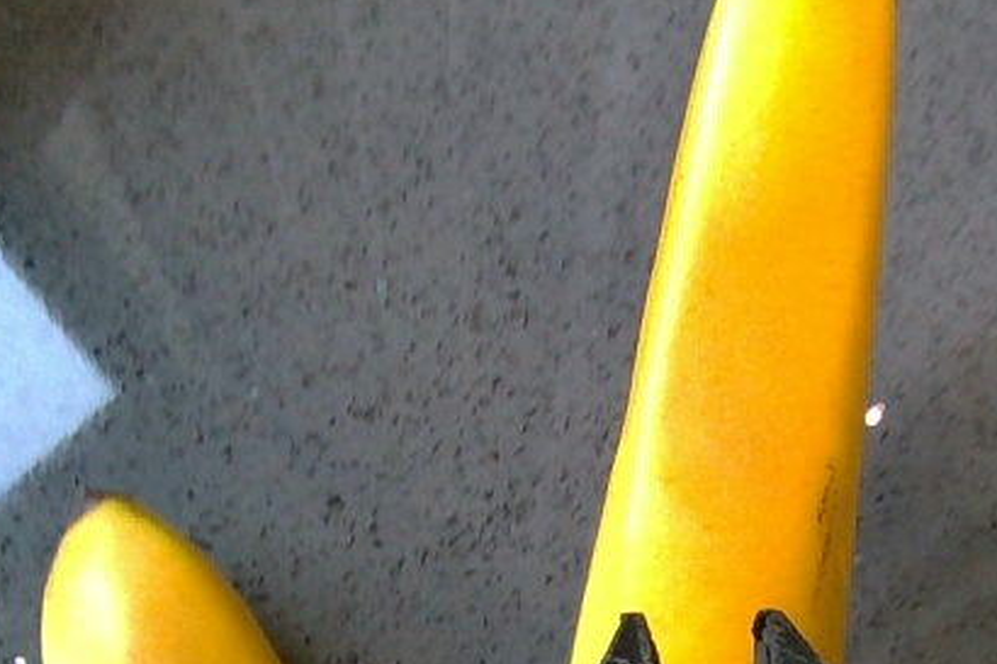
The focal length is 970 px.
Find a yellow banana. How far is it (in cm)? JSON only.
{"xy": [730, 511], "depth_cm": 11.4}
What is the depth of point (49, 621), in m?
0.154
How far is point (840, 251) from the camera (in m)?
0.133
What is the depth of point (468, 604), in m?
0.192
